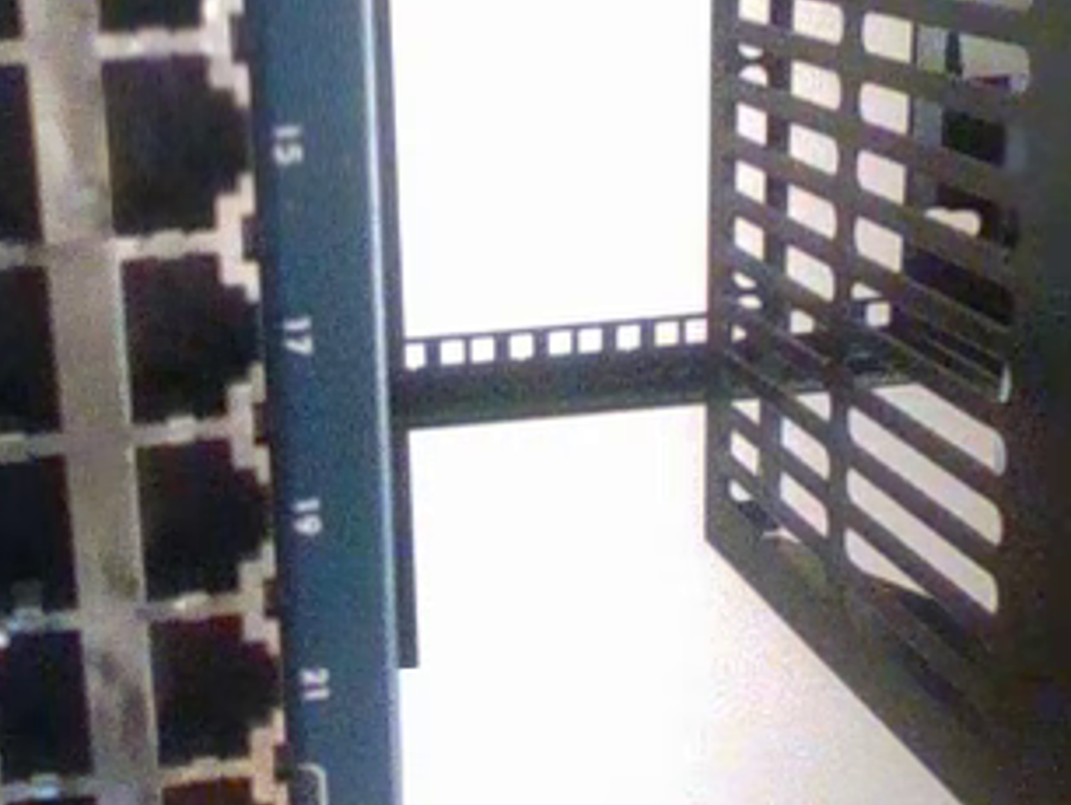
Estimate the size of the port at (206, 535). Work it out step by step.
True span ≈ 1.2 cm
Opposite edges: (199, 442), (210, 588)
Span in the image = sqrt((210 - 199)^2 + (588 - 442)^2) = 146 px
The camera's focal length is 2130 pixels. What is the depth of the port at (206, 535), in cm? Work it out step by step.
Depth = focal length * true span / span in the image = 2130 * 1.2 / 146 = 17.5 cm
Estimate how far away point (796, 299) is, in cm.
55.1
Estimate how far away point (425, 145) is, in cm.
209.8
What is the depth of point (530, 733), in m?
4.225
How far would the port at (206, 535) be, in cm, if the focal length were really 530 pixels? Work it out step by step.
Depth = focal length * true span / span in the image = 530 * 1.2 / 146 = 4.4 cm
